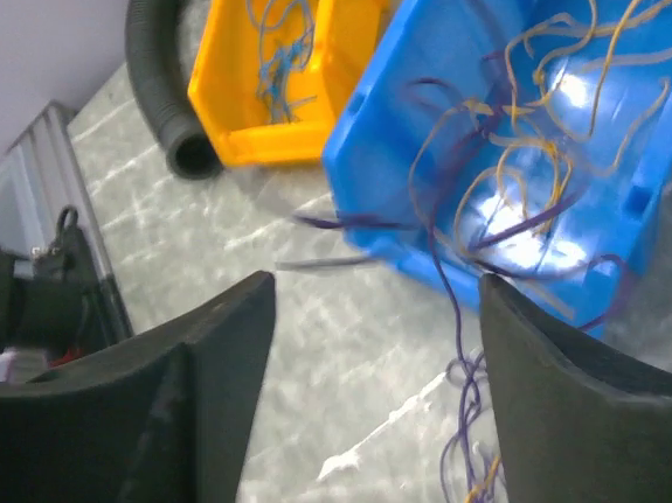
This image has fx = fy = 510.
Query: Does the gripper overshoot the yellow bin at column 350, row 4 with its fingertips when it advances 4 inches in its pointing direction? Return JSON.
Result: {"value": false}
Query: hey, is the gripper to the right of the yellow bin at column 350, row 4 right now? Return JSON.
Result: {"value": true}
